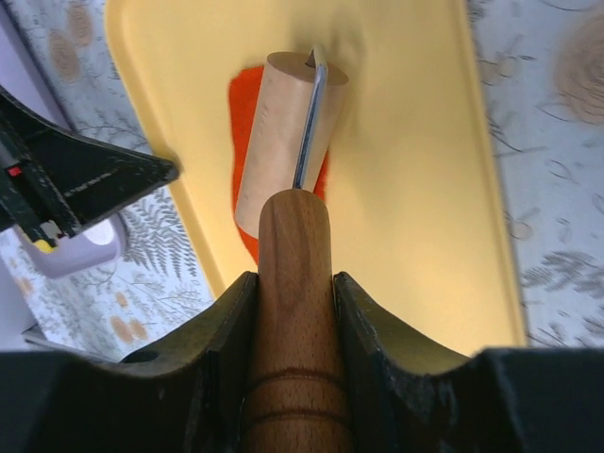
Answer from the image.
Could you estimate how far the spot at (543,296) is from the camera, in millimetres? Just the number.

202

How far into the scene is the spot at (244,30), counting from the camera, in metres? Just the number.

0.229

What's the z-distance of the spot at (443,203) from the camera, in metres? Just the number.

0.210

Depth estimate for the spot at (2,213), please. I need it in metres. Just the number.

0.232

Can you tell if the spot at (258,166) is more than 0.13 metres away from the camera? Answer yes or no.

Yes

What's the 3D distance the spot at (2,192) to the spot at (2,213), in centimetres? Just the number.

2.0

